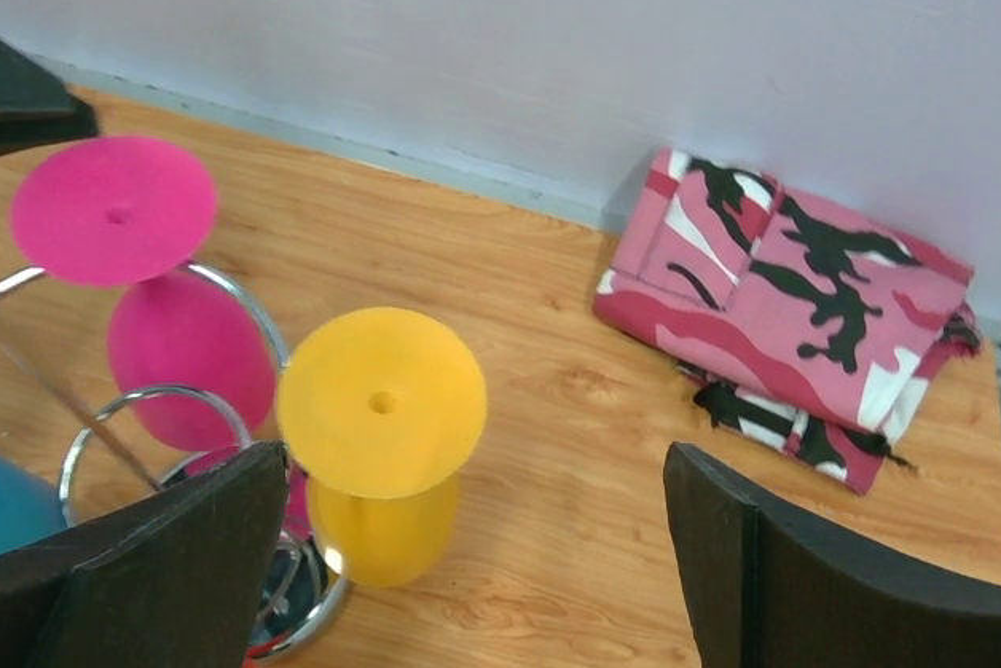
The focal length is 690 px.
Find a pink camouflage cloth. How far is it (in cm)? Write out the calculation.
Pixel: (800, 303)
Edge pixels: (623, 237), (927, 384)
Apparent span = sqrt((927 - 623)^2 + (384 - 237)^2) = 338 px
Actual span ≈ 25.7 cm
Distance = focal length * actual span / apparent span = 690 * 25.7 / 338 = 52.5 cm
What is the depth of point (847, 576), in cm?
7.5
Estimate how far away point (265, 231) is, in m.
0.558
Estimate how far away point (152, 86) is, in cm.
62.3
